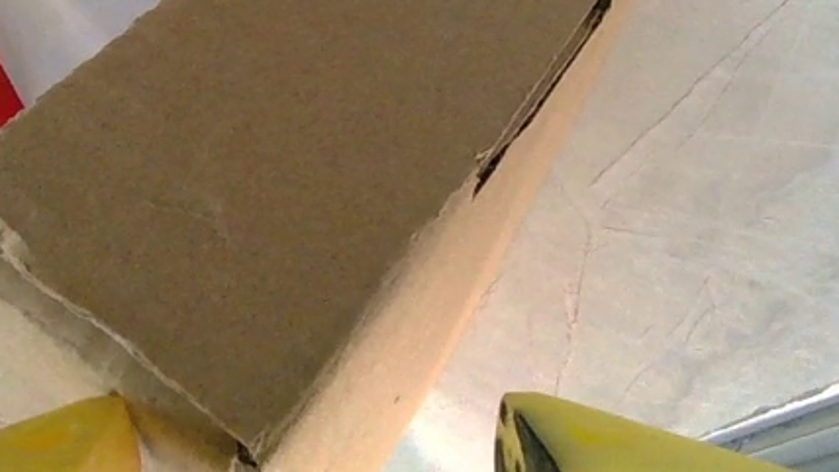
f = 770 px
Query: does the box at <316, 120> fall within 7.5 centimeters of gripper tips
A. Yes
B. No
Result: A
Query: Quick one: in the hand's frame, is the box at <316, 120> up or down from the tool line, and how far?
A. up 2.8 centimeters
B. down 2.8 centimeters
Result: A
